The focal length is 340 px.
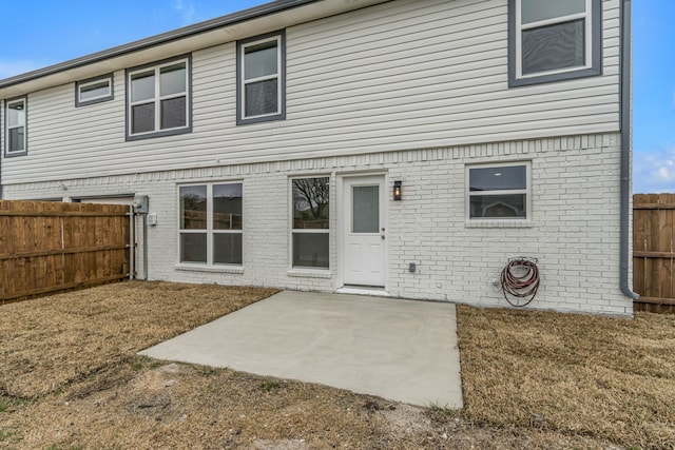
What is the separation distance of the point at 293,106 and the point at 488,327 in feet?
16.4

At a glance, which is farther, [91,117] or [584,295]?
[91,117]

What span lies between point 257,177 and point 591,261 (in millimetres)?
5781

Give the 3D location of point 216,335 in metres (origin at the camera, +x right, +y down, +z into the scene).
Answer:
(-1.43, 1.31, 4.02)

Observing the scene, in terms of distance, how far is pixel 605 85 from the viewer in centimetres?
471

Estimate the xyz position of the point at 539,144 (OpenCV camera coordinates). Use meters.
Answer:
(3.00, -1.19, 5.05)

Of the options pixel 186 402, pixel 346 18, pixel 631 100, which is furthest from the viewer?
pixel 346 18

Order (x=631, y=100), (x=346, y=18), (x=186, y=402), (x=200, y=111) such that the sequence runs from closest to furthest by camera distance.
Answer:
1. (x=186, y=402)
2. (x=631, y=100)
3. (x=346, y=18)
4. (x=200, y=111)

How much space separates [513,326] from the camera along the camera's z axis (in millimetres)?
4262

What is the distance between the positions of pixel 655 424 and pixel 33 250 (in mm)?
8590

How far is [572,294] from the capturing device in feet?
16.1

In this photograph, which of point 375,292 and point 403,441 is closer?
point 403,441

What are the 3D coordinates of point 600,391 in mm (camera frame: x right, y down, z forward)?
(2003, 1269, 2586)

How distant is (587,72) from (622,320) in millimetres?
3443

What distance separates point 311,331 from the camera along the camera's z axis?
13.7 ft

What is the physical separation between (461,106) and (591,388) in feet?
13.9

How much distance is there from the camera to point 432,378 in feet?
9.43

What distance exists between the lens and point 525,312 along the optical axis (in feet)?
16.1

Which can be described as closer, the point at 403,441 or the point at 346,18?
the point at 403,441

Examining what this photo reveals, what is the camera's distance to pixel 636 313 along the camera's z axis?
4.92 meters

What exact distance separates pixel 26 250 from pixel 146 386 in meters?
5.25

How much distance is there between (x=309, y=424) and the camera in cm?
224

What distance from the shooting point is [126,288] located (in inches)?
270
